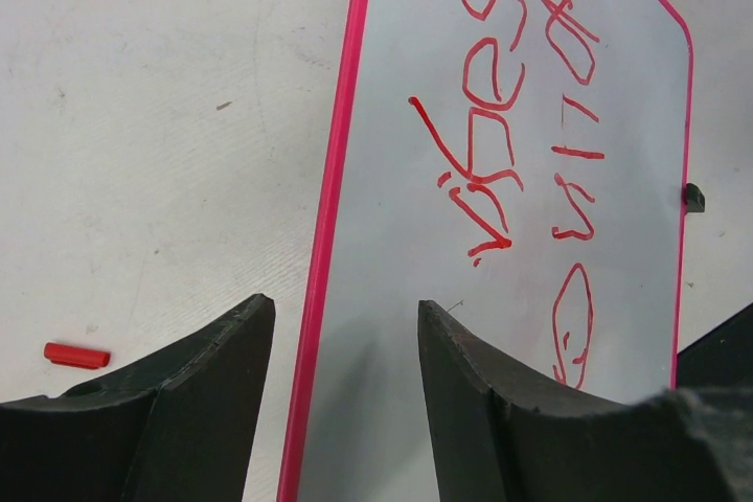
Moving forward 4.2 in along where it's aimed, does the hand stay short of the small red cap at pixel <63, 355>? no
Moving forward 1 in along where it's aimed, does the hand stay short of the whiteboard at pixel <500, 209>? yes
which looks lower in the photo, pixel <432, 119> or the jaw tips the jaw tips
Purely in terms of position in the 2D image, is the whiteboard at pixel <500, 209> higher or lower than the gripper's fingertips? higher
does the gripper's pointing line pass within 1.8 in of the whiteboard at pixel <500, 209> no
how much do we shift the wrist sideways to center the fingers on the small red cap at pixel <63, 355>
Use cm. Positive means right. -20.5
